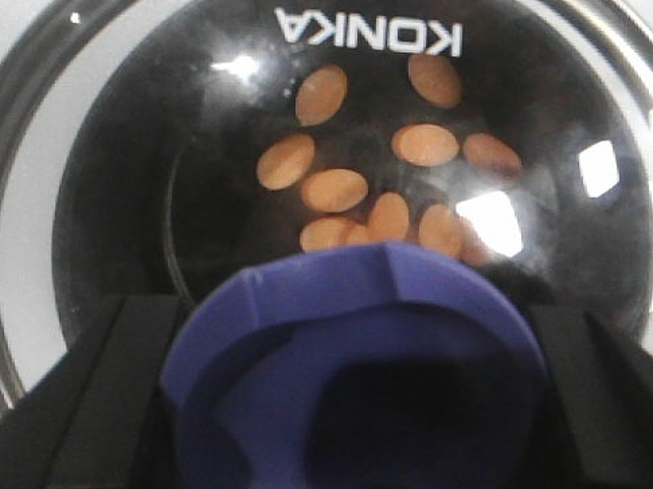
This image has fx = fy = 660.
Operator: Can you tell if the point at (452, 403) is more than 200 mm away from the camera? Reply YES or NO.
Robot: NO.
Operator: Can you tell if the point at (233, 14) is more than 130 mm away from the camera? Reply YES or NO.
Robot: YES.
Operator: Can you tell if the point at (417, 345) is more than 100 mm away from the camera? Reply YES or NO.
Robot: NO.
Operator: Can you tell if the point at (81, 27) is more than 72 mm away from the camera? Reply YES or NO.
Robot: YES.
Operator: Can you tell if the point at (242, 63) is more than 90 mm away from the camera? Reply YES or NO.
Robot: YES.
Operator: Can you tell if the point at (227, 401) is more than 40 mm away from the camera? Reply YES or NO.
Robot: YES.
